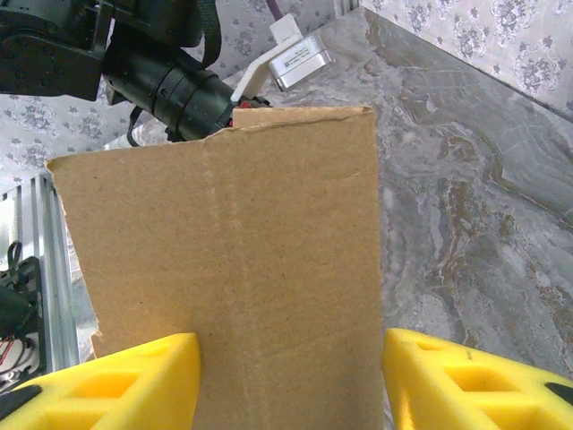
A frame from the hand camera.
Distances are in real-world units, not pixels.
The distance separating the point at (534,219) and the point at (499,196) is roughly 5 cm.
When the point at (21,227) and the point at (295,373) are compared by camera distance, the farther is the point at (21,227).
Measured point to point, the point at (466,350) and the flat panel at (242,252) are 6 cm apart.
The point at (534,219) is at a depth of 39 cm.
